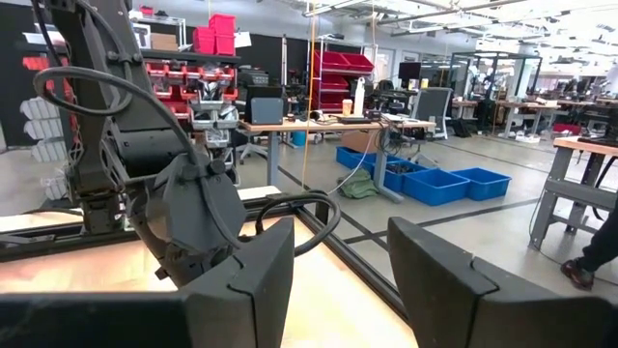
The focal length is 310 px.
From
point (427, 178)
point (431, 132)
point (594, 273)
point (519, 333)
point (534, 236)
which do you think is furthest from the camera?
point (431, 132)

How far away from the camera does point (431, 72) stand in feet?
17.079

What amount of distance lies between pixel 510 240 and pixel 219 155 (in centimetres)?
229.9

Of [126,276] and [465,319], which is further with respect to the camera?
[126,276]

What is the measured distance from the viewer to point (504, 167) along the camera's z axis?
410.3cm

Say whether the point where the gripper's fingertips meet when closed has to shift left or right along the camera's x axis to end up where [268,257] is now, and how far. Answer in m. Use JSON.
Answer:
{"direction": "left", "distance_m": 0.020}

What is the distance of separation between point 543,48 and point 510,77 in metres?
0.743

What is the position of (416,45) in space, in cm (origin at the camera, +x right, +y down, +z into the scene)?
(182.3, -222.3, 534.8)

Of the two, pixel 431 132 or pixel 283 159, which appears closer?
pixel 431 132

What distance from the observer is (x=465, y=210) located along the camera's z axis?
9.445 feet

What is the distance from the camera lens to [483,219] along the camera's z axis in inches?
106.31

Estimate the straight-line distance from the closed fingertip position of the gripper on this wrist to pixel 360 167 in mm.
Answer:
3302

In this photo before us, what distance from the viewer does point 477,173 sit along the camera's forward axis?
3331mm

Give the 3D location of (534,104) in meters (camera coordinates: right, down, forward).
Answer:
(3.547, -1.115, 4.906)

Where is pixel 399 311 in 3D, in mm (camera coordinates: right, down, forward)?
(118, 182, 416)

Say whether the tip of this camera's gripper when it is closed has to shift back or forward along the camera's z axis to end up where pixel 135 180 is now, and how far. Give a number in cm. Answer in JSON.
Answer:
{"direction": "forward", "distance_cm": 14.9}

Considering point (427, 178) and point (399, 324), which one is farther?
point (427, 178)

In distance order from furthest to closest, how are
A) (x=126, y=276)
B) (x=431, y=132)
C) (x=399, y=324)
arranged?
(x=431, y=132)
(x=126, y=276)
(x=399, y=324)

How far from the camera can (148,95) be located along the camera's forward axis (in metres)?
0.267

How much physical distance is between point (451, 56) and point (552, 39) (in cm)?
164.0

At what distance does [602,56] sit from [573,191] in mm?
4579

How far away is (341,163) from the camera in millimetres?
4015

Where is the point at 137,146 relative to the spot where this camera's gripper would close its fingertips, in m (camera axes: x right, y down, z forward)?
(-0.163, -0.044, 0.165)

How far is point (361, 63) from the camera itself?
16.308 ft

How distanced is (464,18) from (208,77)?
16.159 ft

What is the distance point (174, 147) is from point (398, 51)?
5688 millimetres

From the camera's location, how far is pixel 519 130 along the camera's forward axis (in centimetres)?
531.4
